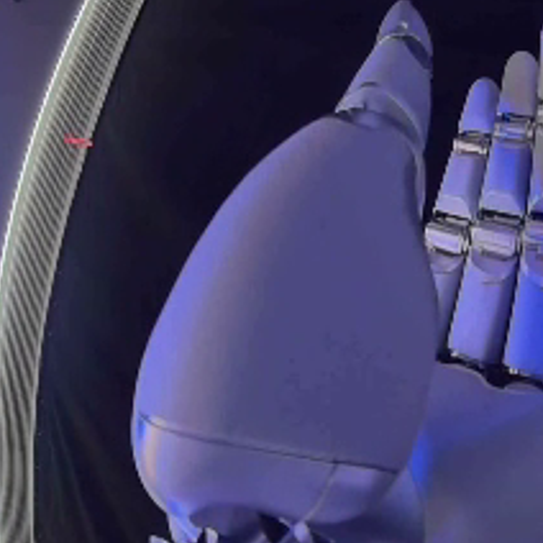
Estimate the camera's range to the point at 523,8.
roughly 17.0 inches
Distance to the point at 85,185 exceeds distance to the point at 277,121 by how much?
roughly 19.2 inches
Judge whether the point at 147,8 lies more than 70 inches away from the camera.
nope
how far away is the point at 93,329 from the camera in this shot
roughly 42.1 inches
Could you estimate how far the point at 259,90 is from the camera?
roughly 31.1 inches
